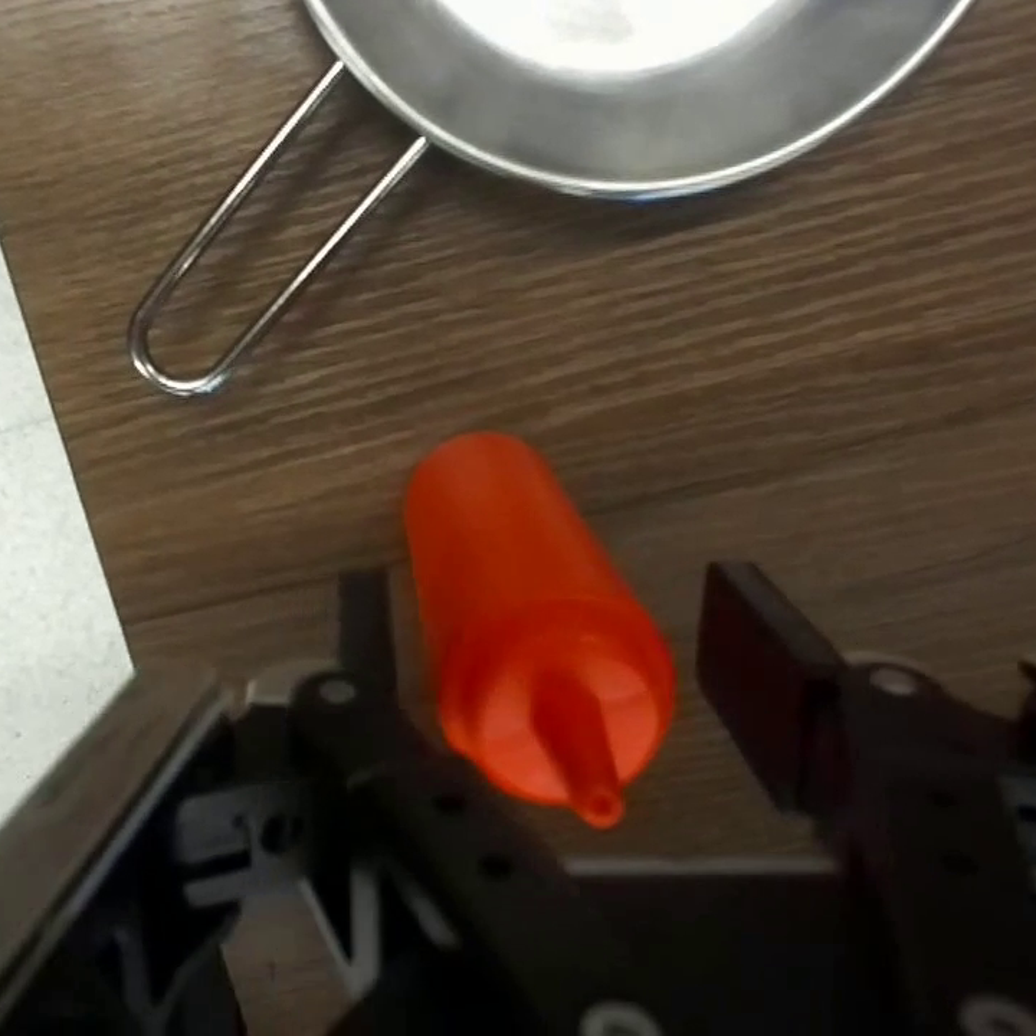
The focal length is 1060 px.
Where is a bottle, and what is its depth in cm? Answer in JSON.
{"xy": [510, 547], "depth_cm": 16.7}
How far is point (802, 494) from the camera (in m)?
0.23
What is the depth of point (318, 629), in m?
0.24
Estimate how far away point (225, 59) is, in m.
0.21
